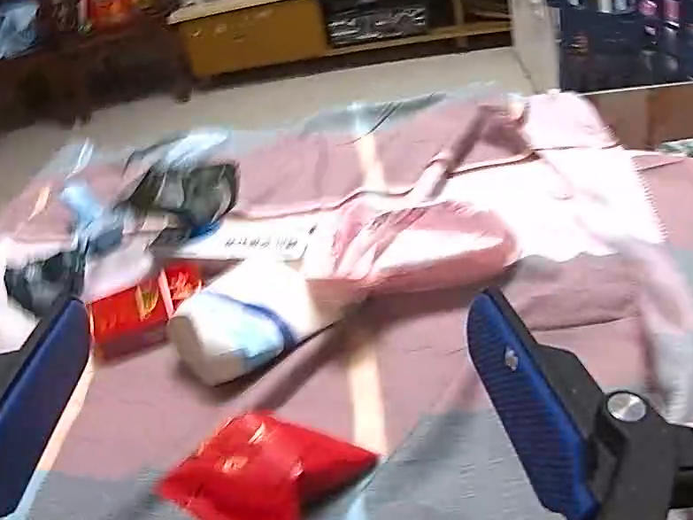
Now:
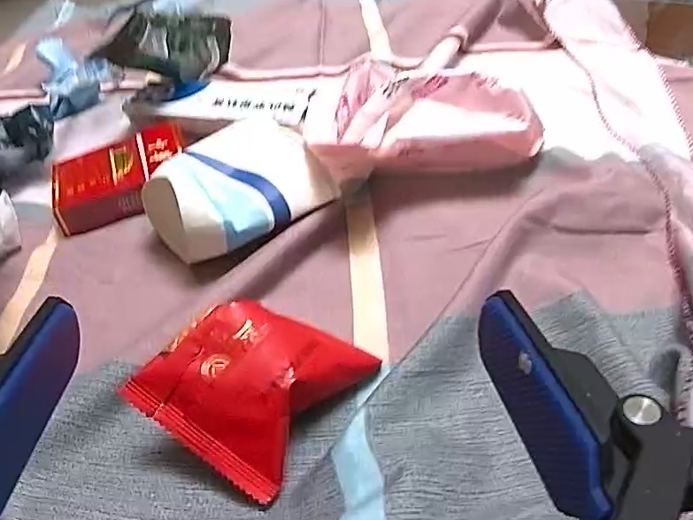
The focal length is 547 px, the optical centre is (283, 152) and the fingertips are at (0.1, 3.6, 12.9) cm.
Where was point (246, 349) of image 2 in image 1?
[261, 449]
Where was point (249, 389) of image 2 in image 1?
[264, 481]
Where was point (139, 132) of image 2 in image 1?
[162, 272]
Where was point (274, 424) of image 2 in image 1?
[287, 509]
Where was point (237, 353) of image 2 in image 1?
[253, 453]
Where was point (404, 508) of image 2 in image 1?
out of view
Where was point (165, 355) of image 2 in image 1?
[192, 459]
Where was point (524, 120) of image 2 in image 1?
[498, 236]
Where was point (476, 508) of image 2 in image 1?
out of view
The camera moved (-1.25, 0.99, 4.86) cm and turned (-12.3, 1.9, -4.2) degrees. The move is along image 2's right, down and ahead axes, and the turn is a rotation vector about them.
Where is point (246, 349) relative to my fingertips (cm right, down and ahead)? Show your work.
Same point in image 1: (261, 449)
Lens distortion: too large to triangulate
Estimated depth ~ 19.2 cm
Right of the camera ~ -1.4 cm
Down from the camera ~ 7.3 cm
Offset = (right, down, depth) - fingertips = (-1.4, 7.3, 19.2) - (0.1, 3.6, 12.9) = (-1.5, 3.7, 6.3) cm
Between the fingers? no
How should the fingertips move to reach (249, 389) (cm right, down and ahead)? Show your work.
Same point in image 1: (264, 481)
Lens distortion: too large to triangulate
Estimated depth ~ 18.4 cm
Right of the camera ~ -1.2 cm
Down from the camera ~ 8.5 cm
Offset = (right, down, depth) - fingertips = (-1.2, 8.5, 18.4) - (0.1, 3.6, 12.9) = (-1.3, 4.9, 5.5) cm
Between the fingers? no
